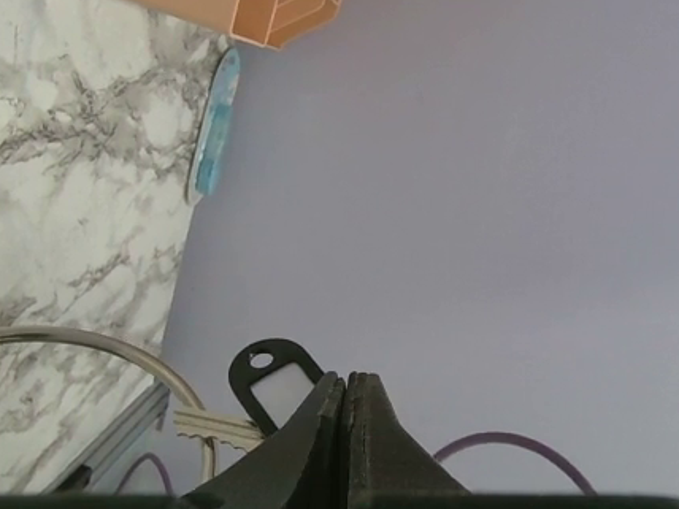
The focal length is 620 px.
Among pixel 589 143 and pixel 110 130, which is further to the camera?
pixel 589 143

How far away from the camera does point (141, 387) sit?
2.420 feet

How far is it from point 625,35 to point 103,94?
1.700 ft

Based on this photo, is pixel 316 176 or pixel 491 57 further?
pixel 316 176

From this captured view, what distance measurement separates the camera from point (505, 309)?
0.731 m

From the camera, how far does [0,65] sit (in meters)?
0.332

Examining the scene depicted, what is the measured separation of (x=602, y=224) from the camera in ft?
2.271

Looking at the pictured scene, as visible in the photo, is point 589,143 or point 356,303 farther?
point 356,303

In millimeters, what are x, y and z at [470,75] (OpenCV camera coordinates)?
(142, -193, 683)

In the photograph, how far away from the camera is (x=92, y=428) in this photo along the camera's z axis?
24.42 inches

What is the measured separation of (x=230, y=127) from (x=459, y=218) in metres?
0.282

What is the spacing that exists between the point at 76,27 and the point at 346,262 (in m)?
0.423

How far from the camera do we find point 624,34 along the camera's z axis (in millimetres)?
649

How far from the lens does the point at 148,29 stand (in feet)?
1.559

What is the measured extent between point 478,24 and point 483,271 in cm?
27.0

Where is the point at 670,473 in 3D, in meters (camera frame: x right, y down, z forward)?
(0.420, 0.277, 0.741)

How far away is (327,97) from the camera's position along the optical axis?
71.2 centimetres

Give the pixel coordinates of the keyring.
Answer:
(57, 332)
